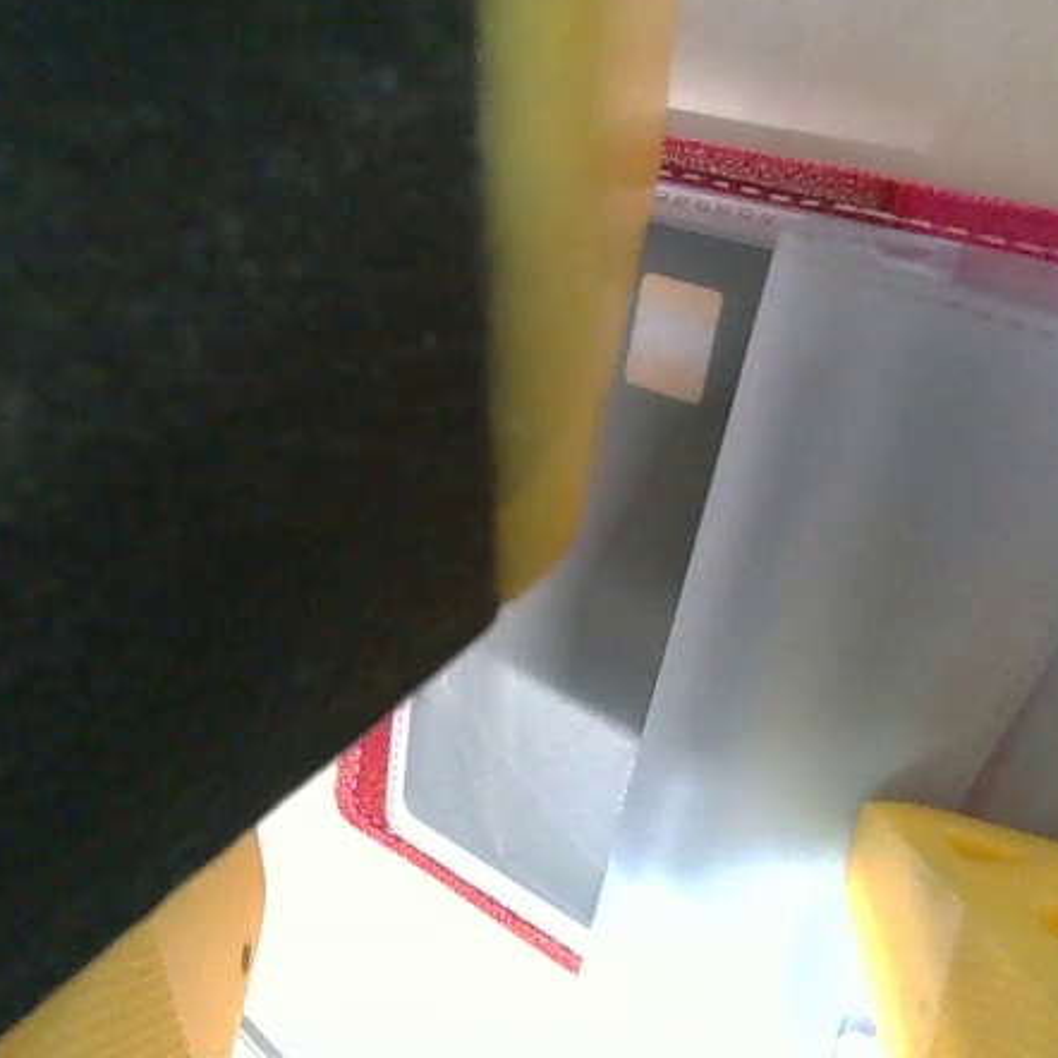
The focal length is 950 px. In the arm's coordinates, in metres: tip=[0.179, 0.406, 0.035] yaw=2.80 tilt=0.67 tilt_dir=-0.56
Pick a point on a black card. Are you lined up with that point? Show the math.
Black card: at (123, 460)
Going straight down, the gripper lands at: (653, 765)
Error right in the picture: about 0.020 m (measured parallel to the ground, though from here the point appears left of the landing spot)
Error up in the picture: about 0.054 m
Picture right, in the arm's axes = (cos(yaw), sin(yaw)) = (cos(2.80), sin(2.80)) = (-0.942, 0.335)
Picture up, in the arm's axes = (-sin(yaw), cos(yaw)) = (-0.335, -0.942)
Move = error right * picture right + error up * picture up = 0.020 * (-0.942, 0.335) + 0.054 * (-0.335, -0.942) = (-0.037, -0.044) m
New position = tip + move = (0.179, 0.406) + (-0.037, -0.044) = (0.142, 0.362) m
Distance to move = sqrt((-0.037)^2 + (-0.044)^2) = 0.057 m
Lined up (within 0.02 m)? 0.057 >= 0.02, so no
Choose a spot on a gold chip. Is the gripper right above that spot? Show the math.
Gold chip: at (671, 388)
Going straight down, the gripper lands at: (653, 765)
Error right in the picture: about 0.000 m
Error up in the picture: about 0.042 m
Picture right, in the arm's axes = (cos(yaw), sin(yaw)) = (cos(2.80), sin(2.80)) = (-0.942, 0.335)
Picture up, in the arm's axes = (-sin(yaw), cos(yaw)) = (-0.335, -0.942)
Move = error right * picture right + error up * picture up = 0.000 * (-0.942, 0.335) + 0.042 * (-0.335, -0.942) = (-0.014, -0.040) m
New position = tip + move = (0.179, 0.406) + (-0.014, -0.040) = (0.165, 0.366) m
Distance to move = sqrt((-0.014)^2 + (-0.040)^2) = 0.042 m
Lined up (within 0.02 m)? 0.042 >= 0.02, so no
